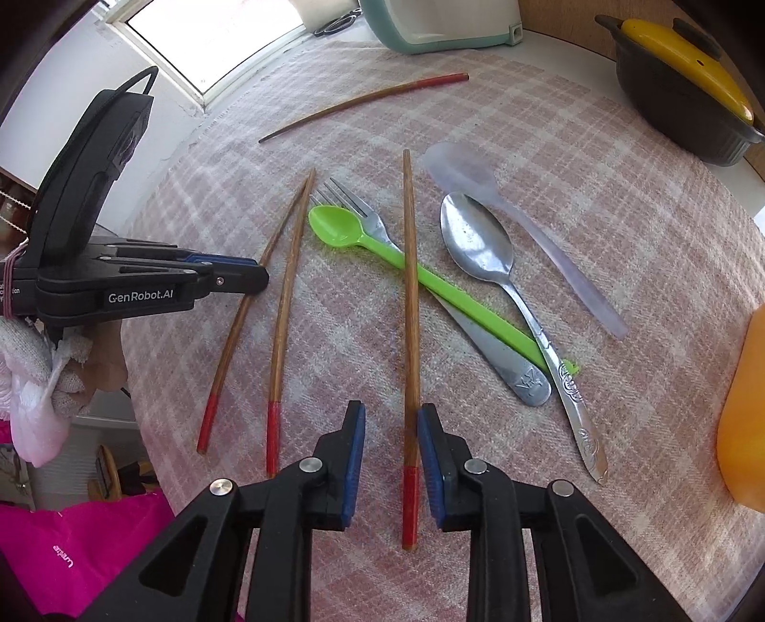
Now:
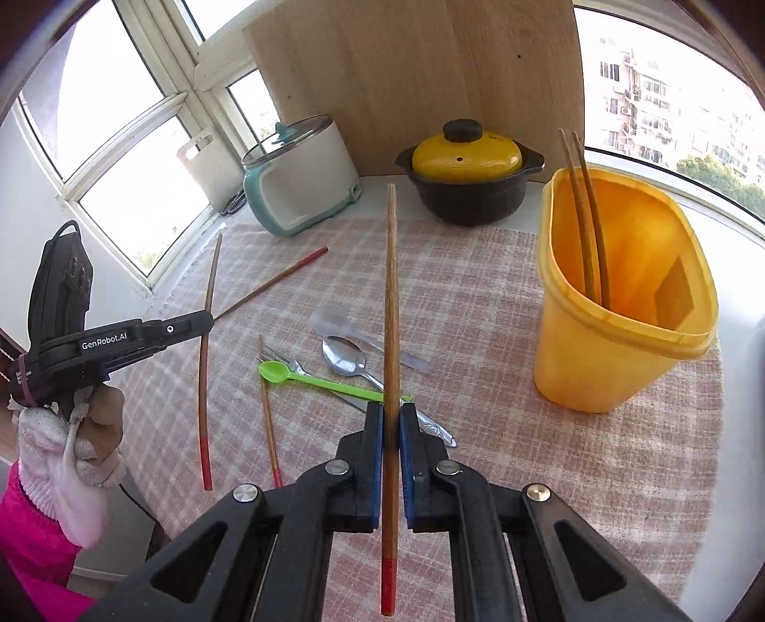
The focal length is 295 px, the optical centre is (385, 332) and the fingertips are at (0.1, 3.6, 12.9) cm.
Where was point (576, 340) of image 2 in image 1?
out of view
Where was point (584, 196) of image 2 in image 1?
out of view
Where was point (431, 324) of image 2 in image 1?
[632, 253]
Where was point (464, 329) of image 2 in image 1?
[672, 288]
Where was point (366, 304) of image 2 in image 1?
[529, 167]
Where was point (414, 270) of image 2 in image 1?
[609, 156]
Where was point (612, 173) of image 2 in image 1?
out of view
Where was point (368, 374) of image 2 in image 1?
[513, 289]
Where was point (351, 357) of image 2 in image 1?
[493, 244]
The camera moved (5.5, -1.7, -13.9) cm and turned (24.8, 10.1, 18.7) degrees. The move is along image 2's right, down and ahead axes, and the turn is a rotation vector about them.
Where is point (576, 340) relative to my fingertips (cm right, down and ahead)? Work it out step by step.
In image 1: out of view, so can't triangulate
Depth by eye ≈ 13.0 cm
Right of the camera ≈ 9.9 cm
Down from the camera ≈ 0.4 cm
Offset = (right, down, depth) − fingertips = (9.9, 0.4, 13.0) − (0.1, 3.6, 12.9) = (9.8, -3.2, 0.1) cm
Between the fingers? no
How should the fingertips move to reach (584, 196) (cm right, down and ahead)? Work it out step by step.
In image 1: out of view, so can't triangulate
Depth by eye ≈ 16.1 cm
Right of the camera ≈ 14.5 cm
Down from the camera ≈ -9.9 cm
Offset = (right, down, depth) − fingertips = (14.5, -9.9, 16.1) − (0.1, 3.6, 12.9) = (14.4, -13.5, 3.2) cm
Between the fingers? no
